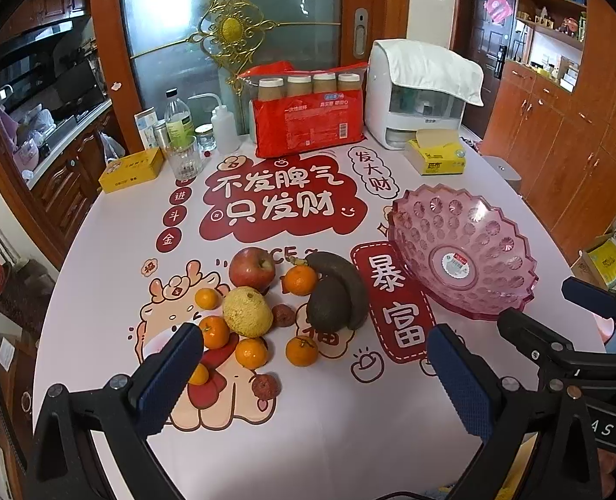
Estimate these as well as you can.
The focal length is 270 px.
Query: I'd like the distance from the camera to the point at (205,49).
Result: Its depth is about 52.5 centimeters.
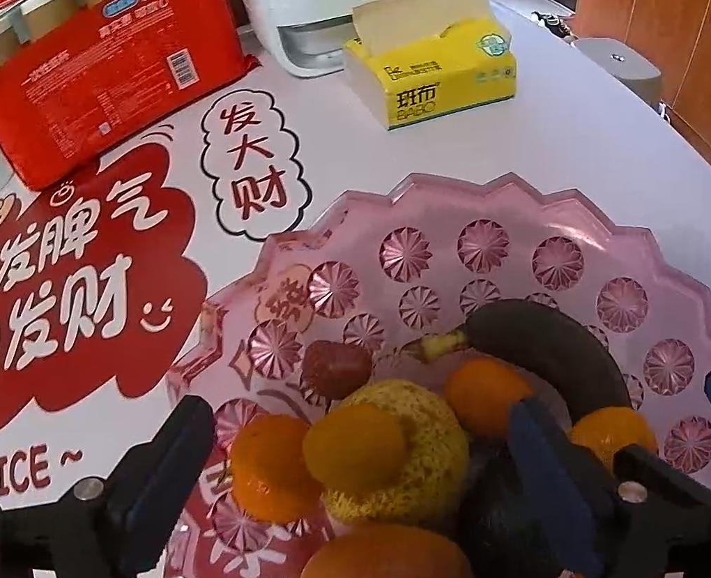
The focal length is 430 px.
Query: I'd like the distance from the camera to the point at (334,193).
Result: Its depth is about 31.2 centimeters.
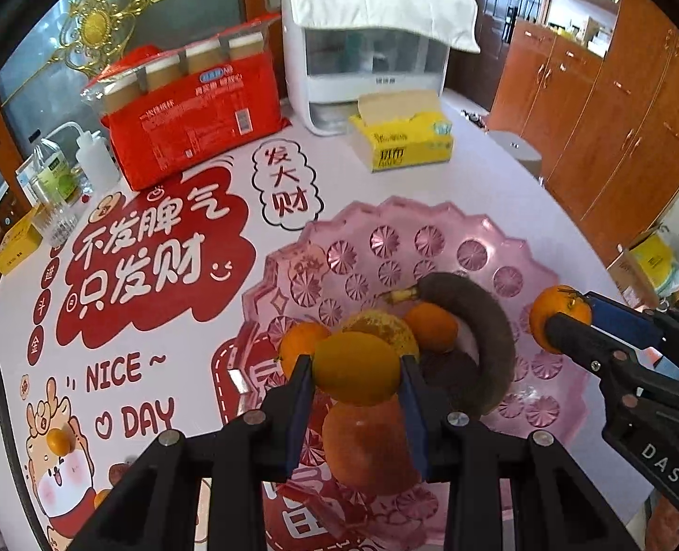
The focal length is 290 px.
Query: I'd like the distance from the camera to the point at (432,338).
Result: Its depth is about 20.9 centimeters.
